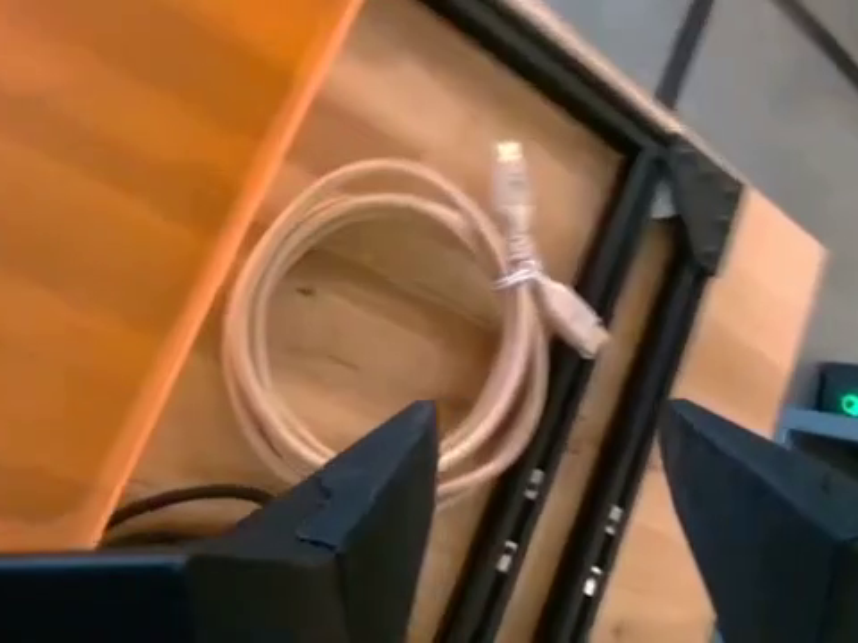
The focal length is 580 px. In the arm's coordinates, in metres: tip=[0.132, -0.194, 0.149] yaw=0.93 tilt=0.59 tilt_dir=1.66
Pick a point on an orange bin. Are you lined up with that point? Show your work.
Orange bin: pixel (113, 109)
Going straight down, the gripper lands at: (361, 369)
Offset right in the picture ≈ -0.095 m
Offset up in the picture ≈ 0.099 m
Picture right, in the arm's axes = (cos(yaw), sin(yaw)) = (cos(0.93), sin(0.93)) = (0.598, 0.802)
Picture up, in the arm's axes = (-sin(yaw), cos(yaw)) = (-0.802, 0.598)
Move = offset right · picture right + offset up · picture up = -0.095 · (0.598, 0.802) + 0.099 · (-0.802, 0.598) = (-0.136, -0.017) m
New position = tip + move = (0.132, -0.194) + (-0.136, -0.017) = (-0.004, -0.211) m
Length of the move = √((-0.136)² + (-0.017)²) = 0.137 m
Lined up (within 0.02 m)? 0.137 ≥ 0.02, so no
